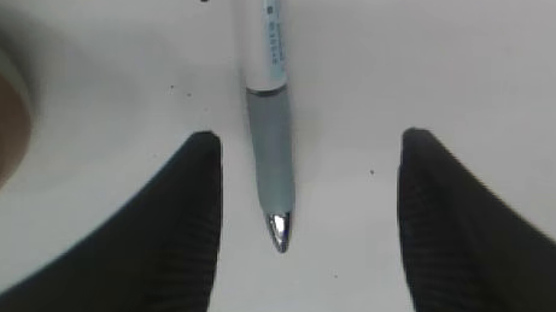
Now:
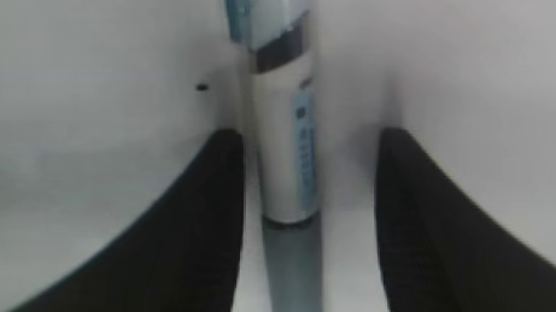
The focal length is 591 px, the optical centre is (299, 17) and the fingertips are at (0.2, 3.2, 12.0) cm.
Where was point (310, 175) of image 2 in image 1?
[278, 57]
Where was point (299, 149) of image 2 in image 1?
[269, 37]
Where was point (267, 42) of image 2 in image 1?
out of view
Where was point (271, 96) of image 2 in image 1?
out of view
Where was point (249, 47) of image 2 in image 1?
out of view
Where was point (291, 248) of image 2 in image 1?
[265, 110]
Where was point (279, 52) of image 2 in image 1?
out of view
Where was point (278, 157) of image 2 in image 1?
[254, 42]
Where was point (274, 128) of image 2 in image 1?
[251, 21]
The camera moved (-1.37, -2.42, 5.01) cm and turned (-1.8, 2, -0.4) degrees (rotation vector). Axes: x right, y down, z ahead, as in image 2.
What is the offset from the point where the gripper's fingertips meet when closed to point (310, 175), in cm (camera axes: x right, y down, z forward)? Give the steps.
In image 1: (278, 57)
Lens distortion: small
Corrected for the turn = (278, 57) rotated by (1.8, -2, 0.4) degrees = (257, 38)
Disparity in y = 38 − 175 = -137 px
Pixels from centre = 38 − 17 = 21 px
Depth = (focal length × move down − pixels from centre × move ahead) ÷ disparity = (591 × (-2.42) − 21 × 5.01) ÷ (-137) = (-1430.22 − 105.21) ÷ (-137) = -1535.43 ÷ (-137) = 11.2 cm
Right of the camera = (x − centre x) × depth ÷ focal length = (310 − 299) × 11.2 ÷ 591 = 0.2 cm
Down from the camera = (y − centre y) × depth ÷ focal length = (175 − 17) × 11.2 ÷ 591 = 3.0 cm
Offset = (right, down, depth) − fingertips = (0.2, 3.0, 11.2) − (0.2, 3.2, 12.0) = (0.0, -0.2, -0.8) cm
If I closed now, would that point be between the fingertips? yes
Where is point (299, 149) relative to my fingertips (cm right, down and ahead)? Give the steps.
In image 1: (269, 37)
Lens distortion: small
Corrected for the turn = (269, 37) rotated by (1.8, -2, 0.4) degrees = (248, 18)
Disparity in y = 18 − 149 = -131 px
Pixels from centre = 18 − 17 = 1 px
Depth = (focal length × move down − pixels from centre × move ahead) ÷ disparity = (591 × (-2.42) − 1 × 5.01) ÷ (-131) = (-1430.22 − 5.01) ÷ (-131) = -1435.23 ÷ (-131) = 11.0 cm
Right of the camera = (x − centre x) × depth ÷ focal length = (299 − 299) × 11.0 ÷ 591 = 0.0 cm
Down from the camera = (y − centre y) × depth ÷ focal length = (149 − 17) × 11.0 ÷ 591 = 2.5 cm
Offset = (right, down, depth) − fingertips = (0.0, 2.5, 11.0) − (0.2, 3.2, 12.0) = (-0.2, -0.7, -1.0) cm
If I closed now, would that point be between the fingertips? maybe
